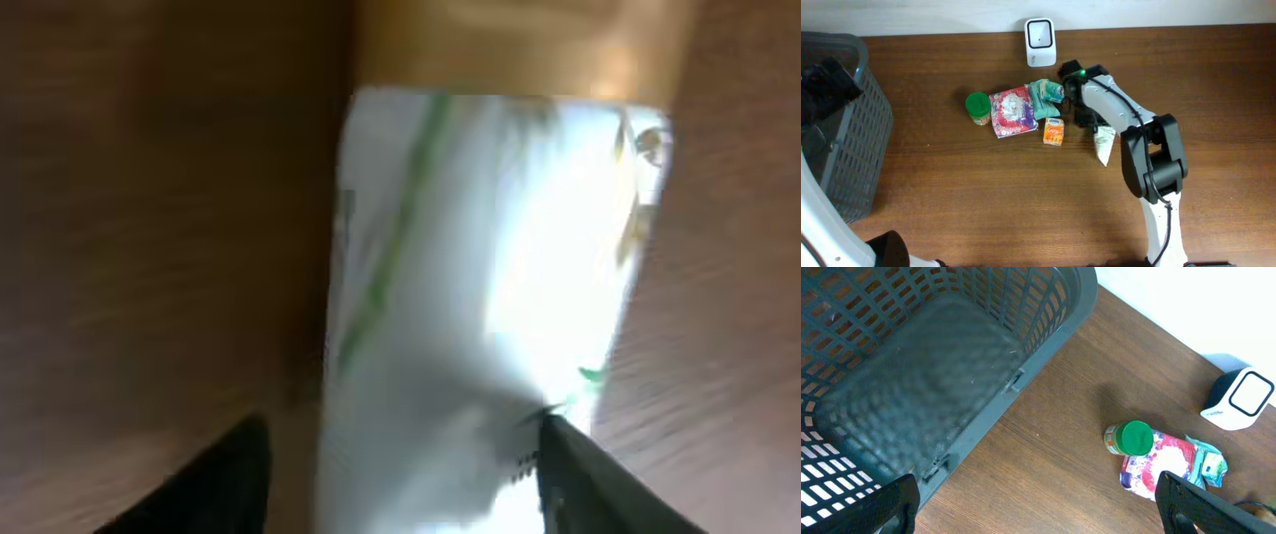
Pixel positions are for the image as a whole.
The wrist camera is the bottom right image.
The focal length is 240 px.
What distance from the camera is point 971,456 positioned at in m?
0.48

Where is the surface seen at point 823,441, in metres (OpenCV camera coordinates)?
(-0.352, 0.065, 0.389)

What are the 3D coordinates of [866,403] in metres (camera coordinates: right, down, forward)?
(-0.312, 0.004, 0.431)

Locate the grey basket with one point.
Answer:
(1053, 319)

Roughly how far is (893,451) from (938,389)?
13.5 centimetres

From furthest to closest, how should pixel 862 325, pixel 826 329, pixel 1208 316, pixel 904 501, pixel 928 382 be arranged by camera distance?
pixel 1208 316
pixel 928 382
pixel 862 325
pixel 826 329
pixel 904 501

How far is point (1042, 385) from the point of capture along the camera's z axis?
525 mm

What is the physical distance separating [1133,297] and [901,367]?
0.54m

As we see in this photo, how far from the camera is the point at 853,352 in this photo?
40.2cm

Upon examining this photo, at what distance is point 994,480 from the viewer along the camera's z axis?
1.560 feet

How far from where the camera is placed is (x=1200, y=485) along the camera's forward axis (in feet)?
1.63

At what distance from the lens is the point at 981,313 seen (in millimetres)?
493

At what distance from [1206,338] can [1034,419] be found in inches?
17.68

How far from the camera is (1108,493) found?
50.7cm

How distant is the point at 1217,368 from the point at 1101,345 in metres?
0.32

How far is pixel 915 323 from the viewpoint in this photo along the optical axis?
46.6 centimetres

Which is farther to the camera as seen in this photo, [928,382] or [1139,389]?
[1139,389]

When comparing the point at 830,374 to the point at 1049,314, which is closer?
the point at 1049,314
